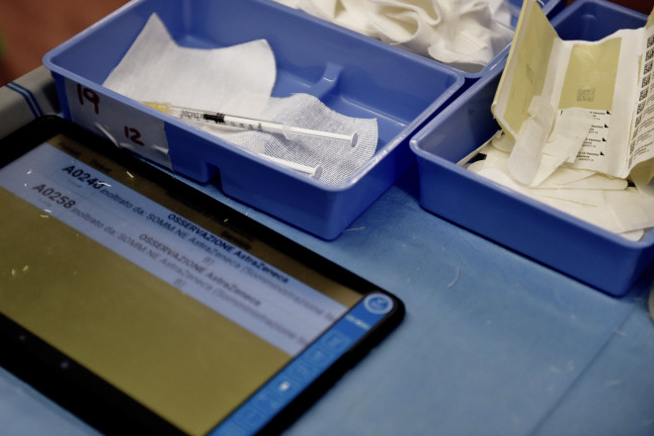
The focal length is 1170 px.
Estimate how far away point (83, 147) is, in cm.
69.0
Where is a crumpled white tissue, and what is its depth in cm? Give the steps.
Position in the image: (240, 97)
Endpoints: (127, 51), (370, 156)
Apparent size = sqrt((370 - 127)^2 + (156 - 51)^2) = 265 px
Physical size ≈ 16.8 cm
Depth = focal length * physical size / apparent size = 1170 * 16.8 / 265 = 74.2 cm
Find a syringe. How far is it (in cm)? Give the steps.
Position in the image: (246, 122)
Endpoints: (145, 104), (357, 139)
Apparent size = sqrt((357 - 145)^2 + (139 - 104)^2) = 215 px
Physical size ≈ 12.9 cm
Depth = focal length * physical size / apparent size = 1170 * 12.9 / 215 = 70.2 cm
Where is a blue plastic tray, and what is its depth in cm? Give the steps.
Position in the image: (298, 71)
Endpoints: (61, 44), (414, 130)
Apparent size = sqrt((414 - 61)^2 + (130 - 44)^2) = 363 px
Physical size ≈ 22.6 cm
Depth = focal length * physical size / apparent size = 1170 * 22.6 / 363 = 72.8 cm
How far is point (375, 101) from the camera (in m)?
0.741
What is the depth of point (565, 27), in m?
0.753
